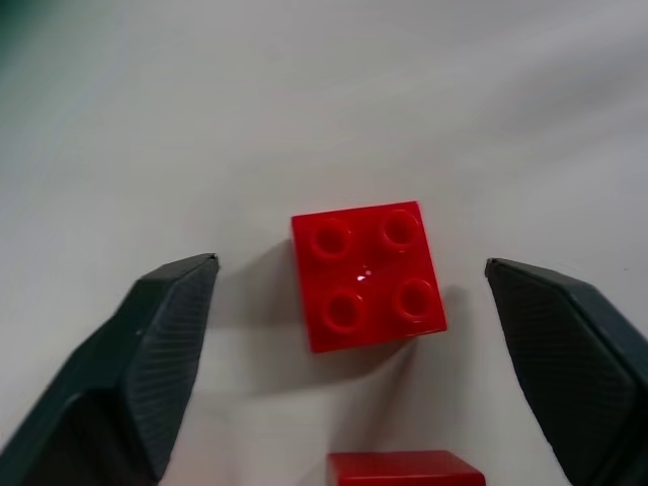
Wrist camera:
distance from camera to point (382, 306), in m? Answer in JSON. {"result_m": 0.089}
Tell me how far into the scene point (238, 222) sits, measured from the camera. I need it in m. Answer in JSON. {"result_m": 0.109}
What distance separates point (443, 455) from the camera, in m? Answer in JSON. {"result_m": 0.093}
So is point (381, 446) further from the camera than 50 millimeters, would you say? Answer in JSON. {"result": true}
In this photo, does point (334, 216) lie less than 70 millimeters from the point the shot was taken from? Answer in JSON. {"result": false}
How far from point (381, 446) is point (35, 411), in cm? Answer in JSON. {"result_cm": 7.4}
